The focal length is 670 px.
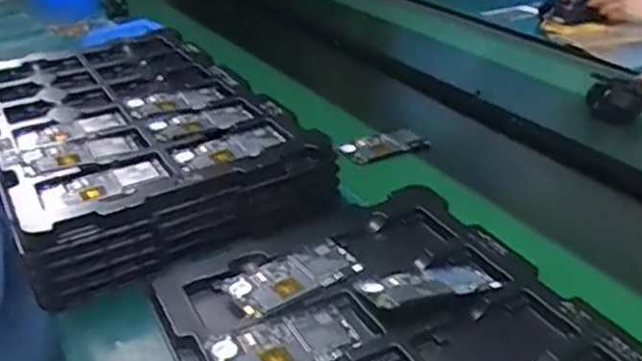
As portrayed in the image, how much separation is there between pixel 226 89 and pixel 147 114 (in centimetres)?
12.2

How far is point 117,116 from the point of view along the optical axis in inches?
33.96

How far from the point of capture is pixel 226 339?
1.832 ft

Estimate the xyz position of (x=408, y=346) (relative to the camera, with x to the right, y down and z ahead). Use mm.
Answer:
(73, 138, 559)

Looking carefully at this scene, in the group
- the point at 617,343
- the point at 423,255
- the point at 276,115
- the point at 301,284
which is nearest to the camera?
the point at 617,343

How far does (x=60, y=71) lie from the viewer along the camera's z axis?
1021 mm

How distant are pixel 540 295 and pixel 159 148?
1.398 ft

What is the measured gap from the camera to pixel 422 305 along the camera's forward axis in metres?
0.587

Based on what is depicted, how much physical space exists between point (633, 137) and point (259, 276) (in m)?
0.771

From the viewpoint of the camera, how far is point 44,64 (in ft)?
3.437

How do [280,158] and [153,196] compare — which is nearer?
[153,196]

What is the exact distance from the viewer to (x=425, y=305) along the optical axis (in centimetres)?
58.7

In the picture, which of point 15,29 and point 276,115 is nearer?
point 276,115

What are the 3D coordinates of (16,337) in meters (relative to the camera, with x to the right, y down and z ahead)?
(-0.494, 0.255, 1.098)

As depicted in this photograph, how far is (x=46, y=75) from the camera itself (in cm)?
101.7

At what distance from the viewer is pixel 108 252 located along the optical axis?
0.645 metres

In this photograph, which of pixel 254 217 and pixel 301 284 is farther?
pixel 254 217

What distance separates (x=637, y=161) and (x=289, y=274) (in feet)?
2.479

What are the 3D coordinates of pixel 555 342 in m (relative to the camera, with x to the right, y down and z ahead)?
(0.196, 0.135, 0.558)

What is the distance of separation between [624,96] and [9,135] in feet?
3.009

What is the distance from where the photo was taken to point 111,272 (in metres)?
0.653

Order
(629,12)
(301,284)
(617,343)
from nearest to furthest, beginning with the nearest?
(617,343) → (301,284) → (629,12)

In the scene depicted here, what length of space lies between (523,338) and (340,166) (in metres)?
0.283
